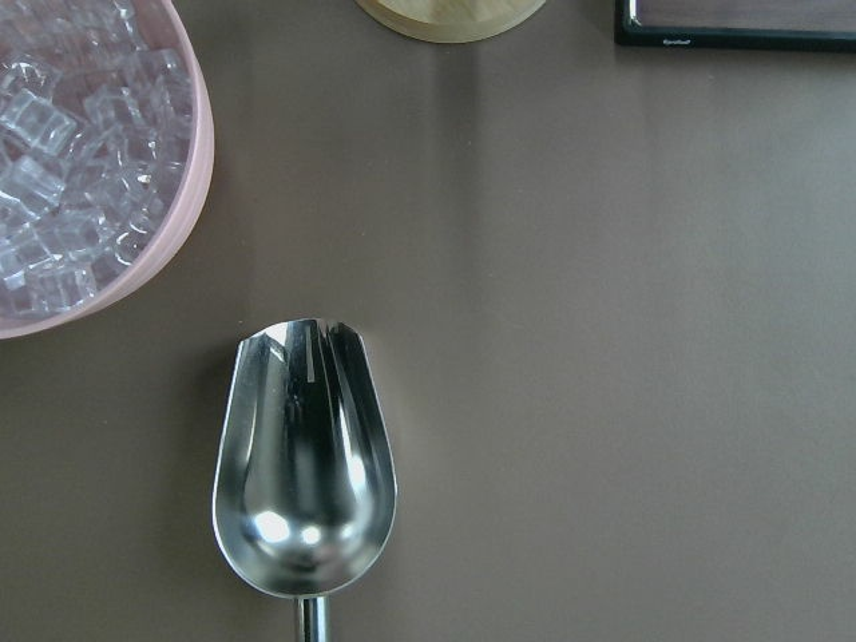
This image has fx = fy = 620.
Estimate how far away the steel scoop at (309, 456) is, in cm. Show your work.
Actual size ≈ 14.8 cm
Endpoints: (290, 597), (329, 321)
Apparent size = √((329 - 290)² + (597 - 321)²) = 279 px
Depth = focal length · actual size / apparent size = 620 · 14.8 / 279 = 32.9 cm
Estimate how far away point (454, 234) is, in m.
0.36
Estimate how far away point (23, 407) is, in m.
0.36
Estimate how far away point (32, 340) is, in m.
0.37
